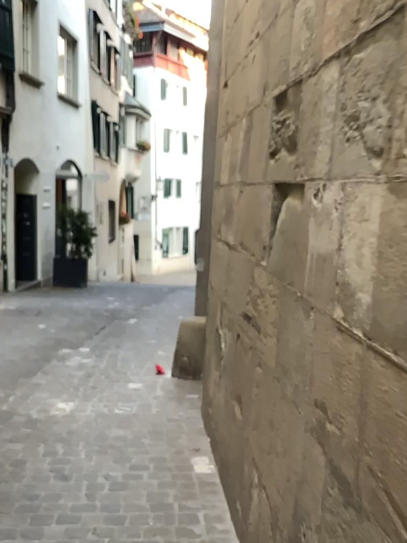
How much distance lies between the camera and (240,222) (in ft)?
10.5

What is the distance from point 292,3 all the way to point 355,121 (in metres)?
0.87

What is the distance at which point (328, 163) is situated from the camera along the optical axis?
66.3 inches

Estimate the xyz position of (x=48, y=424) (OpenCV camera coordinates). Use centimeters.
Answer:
(-89, 88, 402)

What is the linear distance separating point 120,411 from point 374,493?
3.22 metres

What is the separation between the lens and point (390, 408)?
3.87ft

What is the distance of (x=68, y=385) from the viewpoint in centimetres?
490

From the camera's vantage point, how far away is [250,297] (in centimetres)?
275

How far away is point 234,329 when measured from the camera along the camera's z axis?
10.4 feet

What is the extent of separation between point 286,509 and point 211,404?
69.7 inches

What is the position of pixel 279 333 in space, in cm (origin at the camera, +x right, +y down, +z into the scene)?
(23, 19, 213)

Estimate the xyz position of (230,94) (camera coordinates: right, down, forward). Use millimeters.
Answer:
(144, -928, 3685)

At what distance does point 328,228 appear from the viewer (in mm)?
1653

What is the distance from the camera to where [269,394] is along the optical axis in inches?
86.4

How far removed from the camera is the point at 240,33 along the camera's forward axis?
3.46 meters
